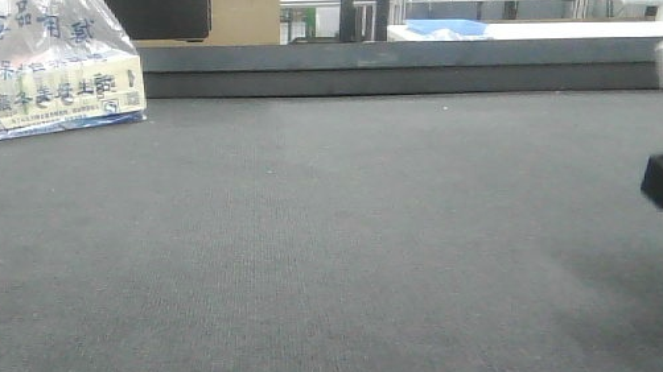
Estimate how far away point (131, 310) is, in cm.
39.7
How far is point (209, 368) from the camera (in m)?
0.341
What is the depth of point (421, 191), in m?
0.597
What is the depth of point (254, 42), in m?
1.033
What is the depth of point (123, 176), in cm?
65.8
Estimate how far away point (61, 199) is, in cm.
59.1
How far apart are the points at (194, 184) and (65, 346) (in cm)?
31.1
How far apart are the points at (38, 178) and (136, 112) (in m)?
0.265
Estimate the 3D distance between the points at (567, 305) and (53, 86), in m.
0.671
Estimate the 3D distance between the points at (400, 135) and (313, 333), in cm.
48.1
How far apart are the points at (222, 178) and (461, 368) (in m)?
0.379
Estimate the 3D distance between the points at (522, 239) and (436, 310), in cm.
14.8
